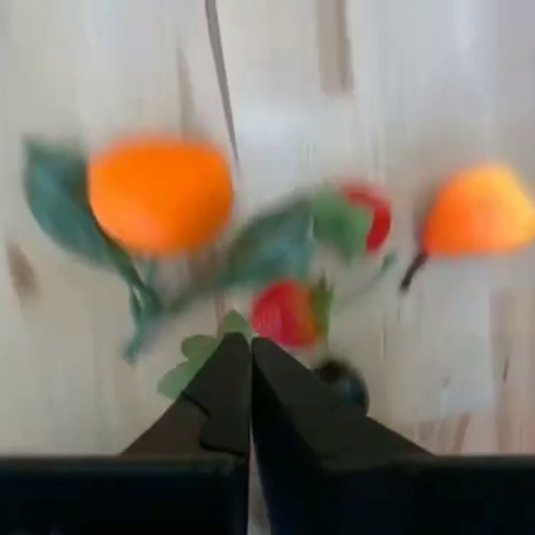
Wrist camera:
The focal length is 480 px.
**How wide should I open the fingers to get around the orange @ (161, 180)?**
42 millimeters

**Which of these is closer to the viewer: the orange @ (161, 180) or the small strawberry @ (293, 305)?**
the orange

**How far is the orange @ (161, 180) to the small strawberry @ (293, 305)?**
67 millimeters

